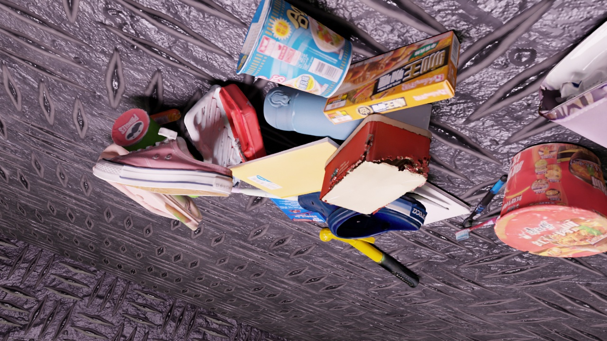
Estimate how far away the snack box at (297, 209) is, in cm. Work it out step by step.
Opposite edges: (270, 199), (325, 222)
Actual size parallel to the image plane ≈ 12.0 cm
Size in pixels = √((325 − 270)² + (222 − 199)²) = 60 px
Focal length ≈ 440 px
Distance from the camera = focal length × actual size ÷ size in pixels = 440 × 12.0 ÷ 60 = 88.0 cm
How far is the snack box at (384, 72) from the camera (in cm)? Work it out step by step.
Opposite edges: (325, 105), (458, 62)
Actual size parallel to the image plane ≈ 16.0 cm
Size in pixels = √((458 − 325)² + (105 − 62)²) = 140 px
Distance from the camera = focal length × actual size ÷ size in pixels = 440 × 16.0 ÷ 140 = 50.3 cm
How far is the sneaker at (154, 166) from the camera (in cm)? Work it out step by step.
Opposite edges: (98, 159), (231, 192)
Actual size parallel to the image plane ≈ 21.1 cm
Size in pixels = √((231 − 98)² + (192 − 159)²) = 137 px
Distance from the camera = focal length × actual size ÷ size in pixels = 440 × 21.1 ÷ 137 = 67.8 cm
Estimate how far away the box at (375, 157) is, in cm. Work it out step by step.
Opposite edges: (325, 163), (429, 163)
Actual size parallel to the image plane ≈ 13.2 cm
Size in pixels = 429 − 325 = 104 px
Distance from the camera = focal length × actual size ÷ size in pixels = 440 × 13.2 ÷ 104 = 55.8 cm
